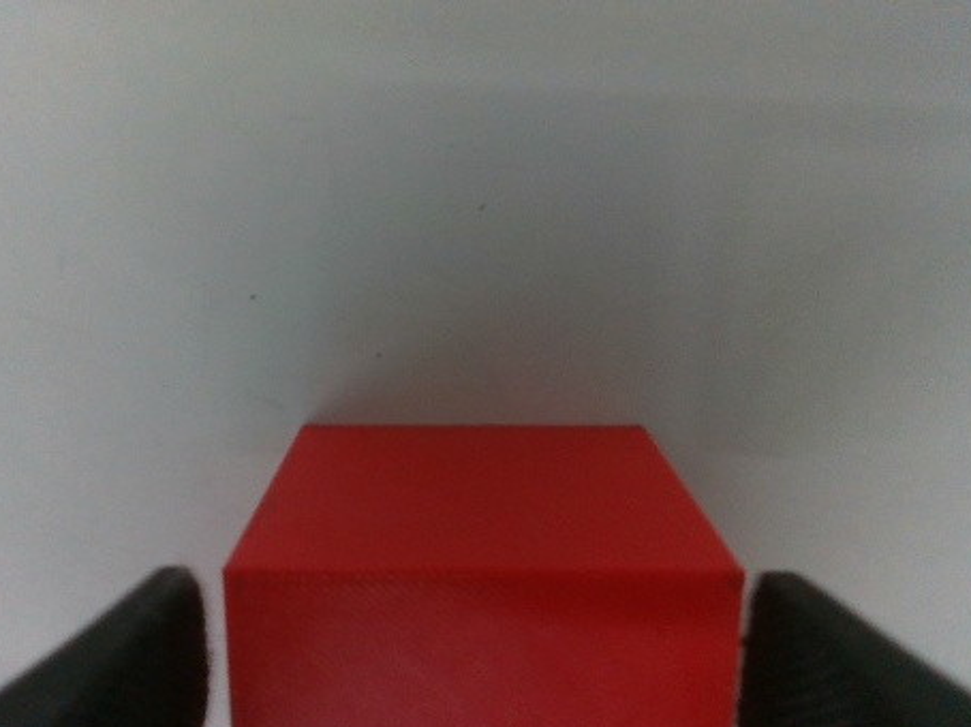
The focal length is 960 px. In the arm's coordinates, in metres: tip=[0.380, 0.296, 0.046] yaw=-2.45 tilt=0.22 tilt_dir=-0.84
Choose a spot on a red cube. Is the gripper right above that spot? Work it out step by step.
Red cube: pixel (484, 576)
Going straight down, the gripper lands at: (464, 650)
Gap right in the image ≈ 0.001 m
Gap up in the image ≈ 0.017 m
Image right, in the arm's axes = (cos(yaw), sin(yaw)) = (cos(-2.45), sin(-2.45)) = (-0.770, -0.638)
Image up, in the arm's axes = (-sin(yaw), cos(yaw)) = (0.638, -0.770)
Move = gap right × image right + gap up × image up = 0.001 × (-0.770, -0.638) + 0.017 × (0.638, -0.770) = (0.010, -0.014) m
Target = tip + move = (0.380, 0.296) + (0.010, -0.014) = (0.390, 0.282) m
Distance to move = √(0.010² + (-0.014)²) = 0.017 m
Lined up (within 0.02 m)? 0.017 < 0.02, so yes
